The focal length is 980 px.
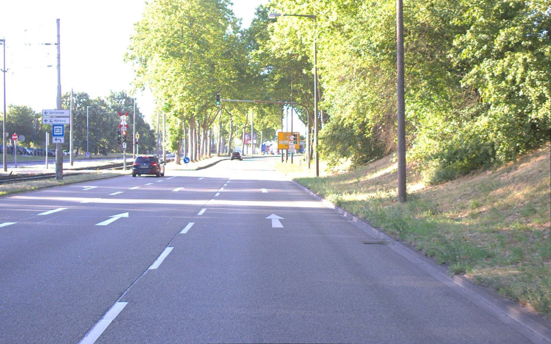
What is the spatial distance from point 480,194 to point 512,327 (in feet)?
47.6

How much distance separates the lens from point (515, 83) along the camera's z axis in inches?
1084

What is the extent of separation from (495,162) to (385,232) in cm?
932

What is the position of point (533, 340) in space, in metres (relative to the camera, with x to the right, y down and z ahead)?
(2.21, 1.45, 8.36)

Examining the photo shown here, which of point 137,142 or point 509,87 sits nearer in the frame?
point 509,87

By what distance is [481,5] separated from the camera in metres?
27.4

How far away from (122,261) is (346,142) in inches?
1743

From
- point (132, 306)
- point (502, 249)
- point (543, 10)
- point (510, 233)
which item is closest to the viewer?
point (132, 306)

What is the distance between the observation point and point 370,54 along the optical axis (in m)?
30.0

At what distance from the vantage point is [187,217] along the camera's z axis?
24.0 metres

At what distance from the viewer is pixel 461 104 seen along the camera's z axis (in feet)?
100

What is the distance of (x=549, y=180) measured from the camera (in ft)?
70.4

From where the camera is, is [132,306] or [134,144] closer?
[132,306]

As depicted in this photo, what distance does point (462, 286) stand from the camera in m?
11.7

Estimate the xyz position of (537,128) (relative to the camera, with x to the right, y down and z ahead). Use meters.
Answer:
(7.13, -1.07, 26.58)

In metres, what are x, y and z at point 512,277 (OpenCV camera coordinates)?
(2.75, 1.25, 11.32)

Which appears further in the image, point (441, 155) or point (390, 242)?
point (441, 155)

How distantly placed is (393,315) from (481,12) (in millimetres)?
19519

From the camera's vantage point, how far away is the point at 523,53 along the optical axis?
26.9m

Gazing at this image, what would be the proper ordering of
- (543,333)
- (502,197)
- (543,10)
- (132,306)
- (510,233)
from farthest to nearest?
(543,10) → (502,197) → (510,233) → (132,306) → (543,333)

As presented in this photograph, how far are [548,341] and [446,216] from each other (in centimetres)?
1303

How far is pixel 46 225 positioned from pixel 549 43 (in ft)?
48.9

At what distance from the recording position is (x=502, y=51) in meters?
28.1
